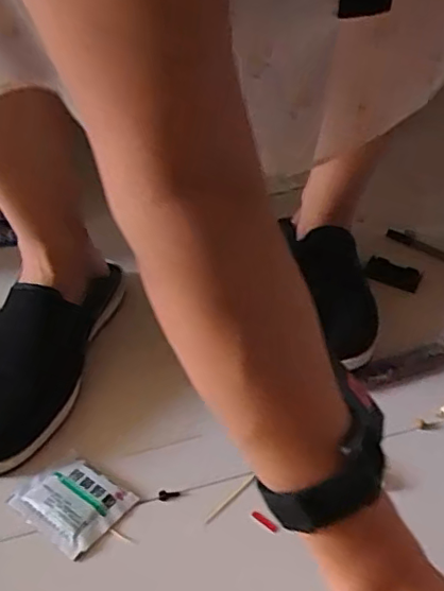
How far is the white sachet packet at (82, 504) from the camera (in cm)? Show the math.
Edges: (36, 475), (103, 537)
Actual size ≈ 6.2 cm
Size in pixels = √((103 - 36)² + (537 - 475)²) = 91 px
Focal length ≈ 610 px
Depth = focal length · actual size / size in pixels = 610 · 6.2 / 91 = 41.6 cm
